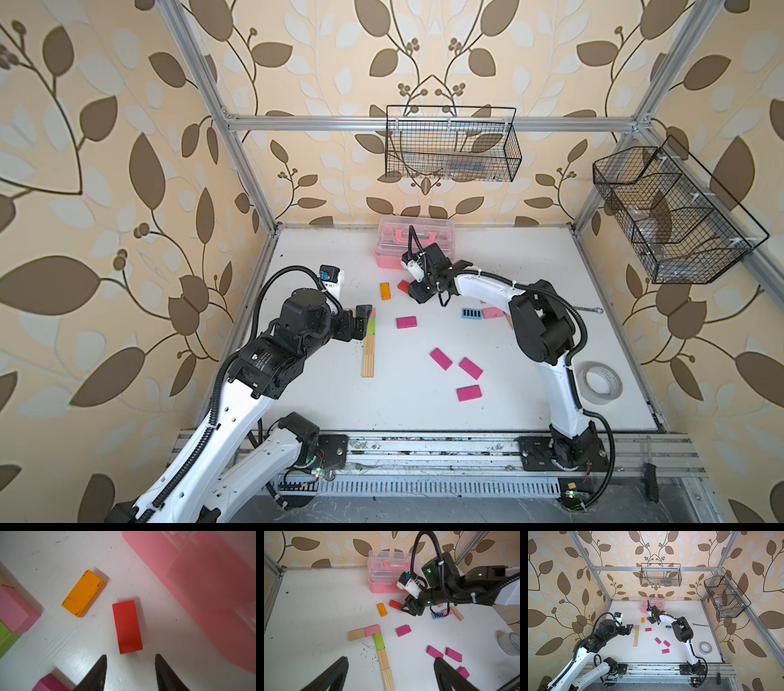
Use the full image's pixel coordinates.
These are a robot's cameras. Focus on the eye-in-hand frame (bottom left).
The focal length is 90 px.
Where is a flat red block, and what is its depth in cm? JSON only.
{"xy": [127, 626], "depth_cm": 11.5}
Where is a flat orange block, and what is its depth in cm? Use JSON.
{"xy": [83, 593], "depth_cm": 12.2}
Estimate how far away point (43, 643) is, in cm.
12.6
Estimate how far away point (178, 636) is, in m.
0.131
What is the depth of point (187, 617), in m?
0.133
